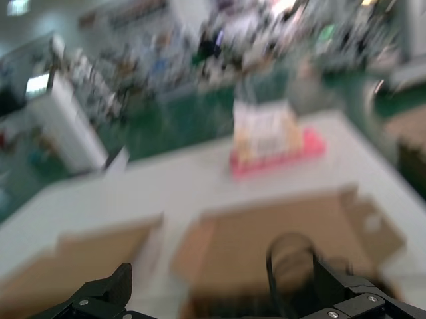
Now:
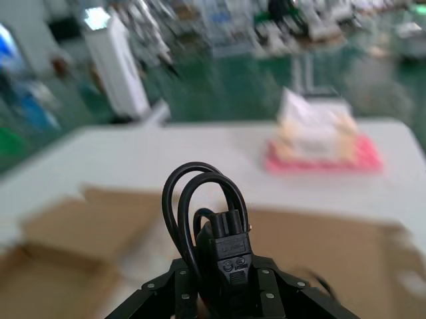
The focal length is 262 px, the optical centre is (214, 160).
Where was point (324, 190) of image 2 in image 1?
[287, 178]
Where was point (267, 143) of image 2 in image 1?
[228, 153]
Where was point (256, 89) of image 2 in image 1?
[208, 121]
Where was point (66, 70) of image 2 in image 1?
[11, 142]
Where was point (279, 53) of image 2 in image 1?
[220, 83]
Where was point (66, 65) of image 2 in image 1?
[10, 138]
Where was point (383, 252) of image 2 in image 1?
[345, 209]
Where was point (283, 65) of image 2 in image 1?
[227, 95]
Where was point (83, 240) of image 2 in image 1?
[70, 282]
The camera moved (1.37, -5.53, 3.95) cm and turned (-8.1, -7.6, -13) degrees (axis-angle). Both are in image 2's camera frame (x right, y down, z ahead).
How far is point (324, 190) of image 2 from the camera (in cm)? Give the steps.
In image 1: (287, 178)
Lens distortion: small
With the camera's turn undone = (287, 178) rotated by (8.1, 7.6, 13) degrees = (323, 162)
Disparity in y = 162 - 190 = -28 px
Pixels from centre = 162 - 160 = 2 px
Depth = (focal length * move down - pixels from centre * move ahead) / disparity = (262 * (-5.53) - 2 * 3.95) / (-28) = (-1448.86 - 7.9) / (-28) = -1456.76 / (-28) = 52.0 cm
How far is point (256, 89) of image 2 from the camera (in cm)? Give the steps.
In image 1: (208, 121)
Lens distortion: small
With the camera's turn undone = (208, 121) rotated by (8.1, 7.6, 13) degrees = (257, 86)
Disparity in y = 86 - 89 = -3 px, too small to triangulate
Depth ≈ 355.7 cm
